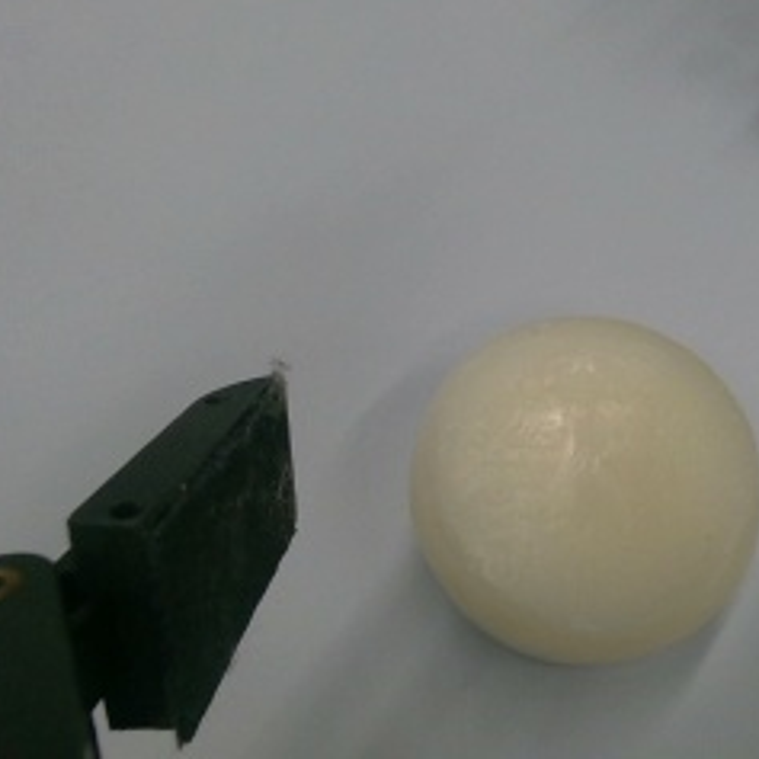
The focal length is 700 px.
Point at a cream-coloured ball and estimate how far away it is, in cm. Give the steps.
Pixel: (587, 485)
Opposite edges: (587, 318), (587, 661)
Size in the image = 661 - 318 = 343 px
True size ~ 6.5 cm
Depth = focal length * true size / size in the image = 700 * 6.5 / 343 = 13.3 cm
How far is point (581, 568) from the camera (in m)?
0.12
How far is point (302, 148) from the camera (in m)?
0.21
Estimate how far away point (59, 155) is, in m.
0.21
